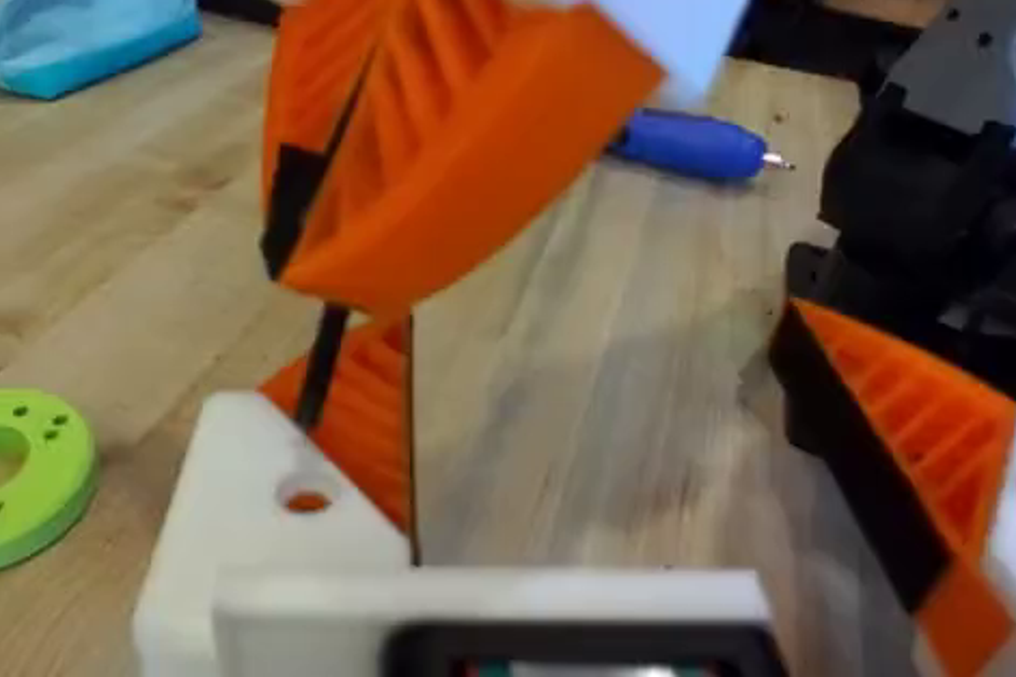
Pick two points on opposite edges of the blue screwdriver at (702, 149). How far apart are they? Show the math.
Physical size ≈ 4.7 cm
Opposite edges: (697, 177), (709, 116)
Size in the image = sqrt((709 - 697)^2 + (177 - 116)^2) = 62 px
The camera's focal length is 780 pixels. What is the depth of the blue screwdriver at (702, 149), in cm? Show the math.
Distance from the camera = focal length * physical size / size in the image = 780 * 4.7 / 62 = 59.1 cm
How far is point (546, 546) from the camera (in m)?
0.34
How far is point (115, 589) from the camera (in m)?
0.31
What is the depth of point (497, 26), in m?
0.10
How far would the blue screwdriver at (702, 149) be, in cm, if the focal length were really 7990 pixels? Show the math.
Distance from the camera = focal length * physical size / size in the image = 7990 * 4.7 / 62 = 605.7 cm
